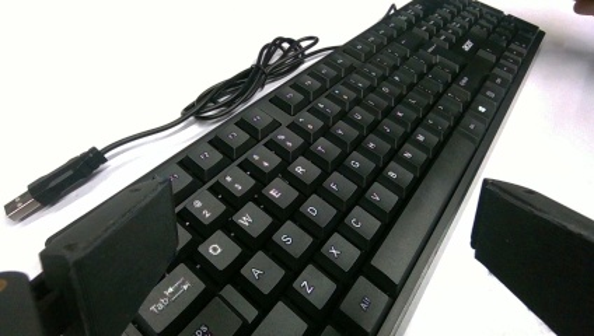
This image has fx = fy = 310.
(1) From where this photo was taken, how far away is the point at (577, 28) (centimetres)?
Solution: About 36.7cm
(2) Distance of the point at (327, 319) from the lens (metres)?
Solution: About 0.117m
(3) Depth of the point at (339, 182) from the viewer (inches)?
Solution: About 6.1in
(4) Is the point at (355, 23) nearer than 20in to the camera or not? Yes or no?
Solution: Yes
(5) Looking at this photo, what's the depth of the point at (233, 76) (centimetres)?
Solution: About 21.3cm
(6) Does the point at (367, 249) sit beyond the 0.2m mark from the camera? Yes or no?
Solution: No
